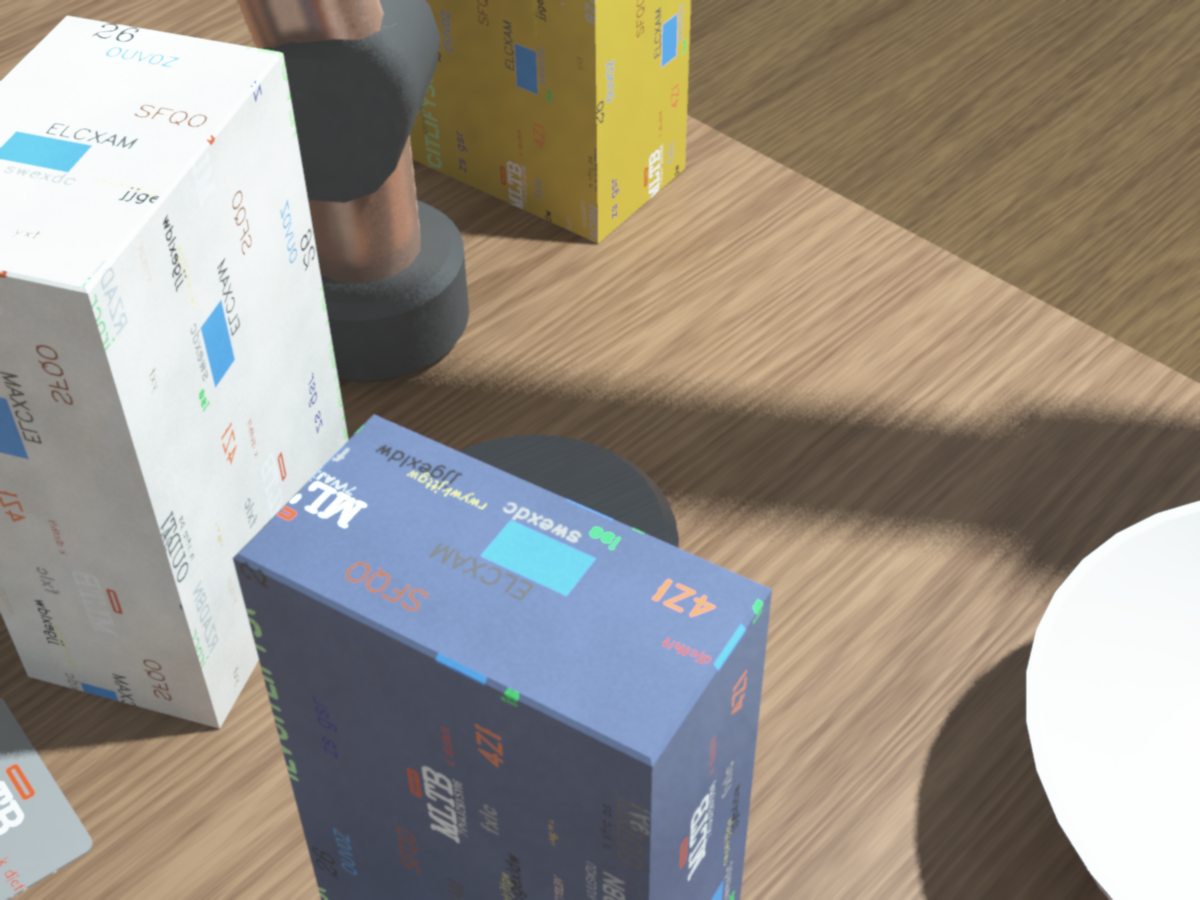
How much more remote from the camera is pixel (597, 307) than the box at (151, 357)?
208 millimetres

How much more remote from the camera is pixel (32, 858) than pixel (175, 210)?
58 millimetres

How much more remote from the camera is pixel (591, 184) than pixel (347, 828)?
273 millimetres

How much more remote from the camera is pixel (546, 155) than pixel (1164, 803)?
162 millimetres

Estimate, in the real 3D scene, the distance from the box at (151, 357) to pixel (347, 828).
124 millimetres

